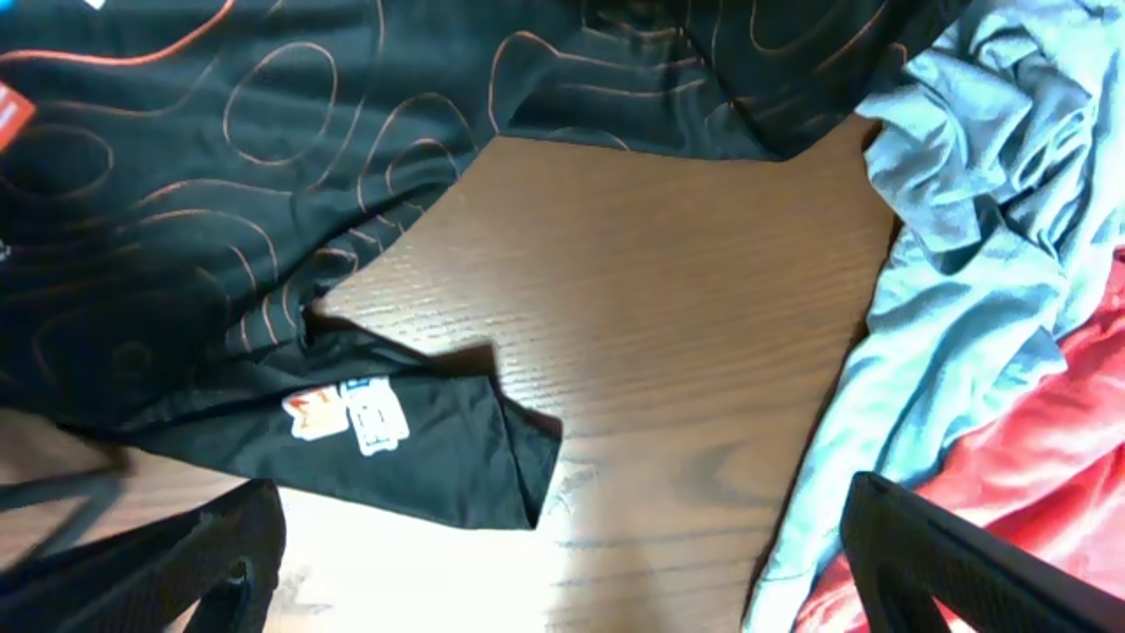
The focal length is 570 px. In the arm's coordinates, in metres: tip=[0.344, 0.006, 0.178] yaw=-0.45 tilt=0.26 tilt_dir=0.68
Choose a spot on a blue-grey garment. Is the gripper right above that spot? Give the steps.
Blue-grey garment: pixel (951, 247)
Where the gripper would land: (516, 311)
Error right in the picture ~ 0.202 m
Error up in the picture ~ 0.033 m
Picture right, in the arm's axes = (cos(yaw), sin(yaw)) = (cos(-0.45), sin(-0.45)) = (0.900, -0.435)
Picture up, in the arm's axes = (-sin(yaw), cos(yaw)) = (0.435, 0.900)
Move = error right * picture right + error up * picture up = 0.202 * (0.900, -0.435) + 0.033 * (0.435, 0.900) = (0.196, -0.058) m
Target = tip + move = (0.344, 0.006) + (0.196, -0.058) = (0.540, -0.052) m
Distance to move = sqrt(0.196**2 + (-0.058)**2) = 0.204 m
Lined up (within 0.02 m)? 0.204 >= 0.02, so no
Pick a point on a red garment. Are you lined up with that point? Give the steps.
Red garment: pixel (1055, 475)
Where the gripper would land: (516, 311)
Error right in the picture ~ 0.285 m
Error up in the picture ~ -0.089 m
Picture right, in the arm's axes = (cos(yaw), sin(yaw)) = (cos(-0.45), sin(-0.45)) = (0.900, -0.435)
Picture up, in the arm's axes = (-sin(yaw), cos(yaw)) = (0.435, 0.900)
Move = error right * picture right + error up * picture up = 0.285 * (0.900, -0.435) + (-0.089) * (0.435, 0.900) = (0.218, -0.204) m
Target = tip + move = (0.344, 0.006) + (0.218, -0.204) = (0.562, -0.198) m
Distance to move = sqrt(0.218**2 + (-0.204)**2) = 0.299 m
Lined up (within 0.02 m)? 0.299 >= 0.02, so no
